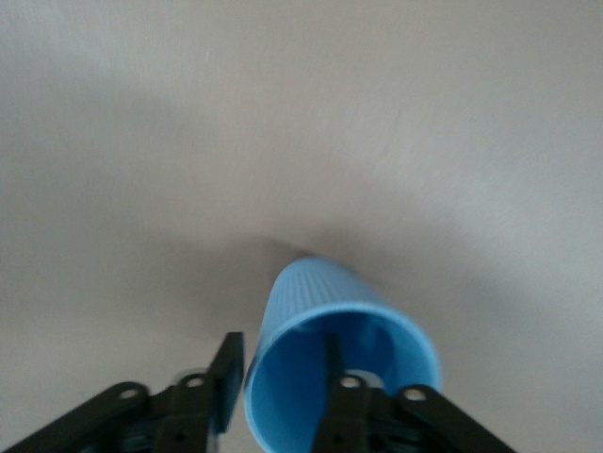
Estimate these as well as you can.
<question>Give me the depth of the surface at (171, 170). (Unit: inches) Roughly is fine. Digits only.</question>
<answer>9</answer>
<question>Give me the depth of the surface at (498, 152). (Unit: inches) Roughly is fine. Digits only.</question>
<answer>9</answer>
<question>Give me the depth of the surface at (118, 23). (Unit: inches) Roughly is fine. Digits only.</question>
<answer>8</answer>
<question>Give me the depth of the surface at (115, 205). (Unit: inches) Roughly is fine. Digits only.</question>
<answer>9</answer>
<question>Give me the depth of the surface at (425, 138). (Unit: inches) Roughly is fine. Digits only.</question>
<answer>9</answer>
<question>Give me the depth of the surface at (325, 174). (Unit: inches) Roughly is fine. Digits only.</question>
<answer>9</answer>
